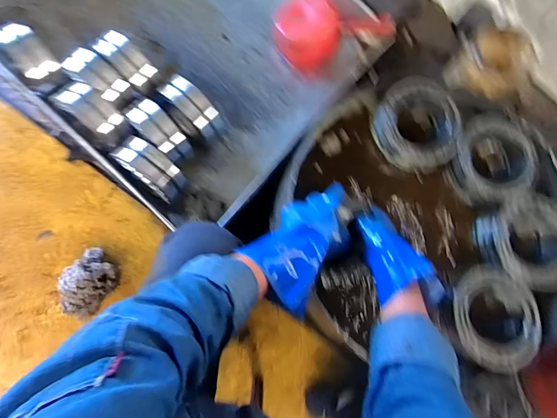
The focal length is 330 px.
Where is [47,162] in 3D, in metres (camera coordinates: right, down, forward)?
(-0.599, -0.121, 0.835)

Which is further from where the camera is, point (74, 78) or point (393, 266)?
point (74, 78)

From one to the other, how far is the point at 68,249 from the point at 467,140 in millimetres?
939

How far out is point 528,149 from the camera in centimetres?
63.0

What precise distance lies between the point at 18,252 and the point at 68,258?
0.119 metres

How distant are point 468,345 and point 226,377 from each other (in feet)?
1.820

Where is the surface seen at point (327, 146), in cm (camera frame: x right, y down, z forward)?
(9.3, -12.3, 64.2)

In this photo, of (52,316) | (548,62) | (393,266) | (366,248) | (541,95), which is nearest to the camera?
(393,266)

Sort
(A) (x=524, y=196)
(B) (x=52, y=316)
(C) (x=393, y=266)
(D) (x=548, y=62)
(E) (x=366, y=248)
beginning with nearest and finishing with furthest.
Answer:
(C) (x=393, y=266), (E) (x=366, y=248), (A) (x=524, y=196), (B) (x=52, y=316), (D) (x=548, y=62)

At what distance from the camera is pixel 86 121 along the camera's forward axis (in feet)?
2.105

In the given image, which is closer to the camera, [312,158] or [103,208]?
[312,158]

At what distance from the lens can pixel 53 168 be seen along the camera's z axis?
83.4cm

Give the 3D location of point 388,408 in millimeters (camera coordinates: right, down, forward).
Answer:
(118, 214, 372)

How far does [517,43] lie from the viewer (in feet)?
2.733

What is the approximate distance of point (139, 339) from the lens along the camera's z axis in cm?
27.6

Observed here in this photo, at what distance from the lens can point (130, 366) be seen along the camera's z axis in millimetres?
246

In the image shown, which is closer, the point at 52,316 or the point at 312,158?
the point at 312,158

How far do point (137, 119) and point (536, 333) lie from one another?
2.657 feet

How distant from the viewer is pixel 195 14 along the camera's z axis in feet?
2.858

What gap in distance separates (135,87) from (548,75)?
3.937 feet

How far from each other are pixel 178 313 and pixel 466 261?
1.740ft

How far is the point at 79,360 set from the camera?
0.244 meters

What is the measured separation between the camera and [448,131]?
2.127ft
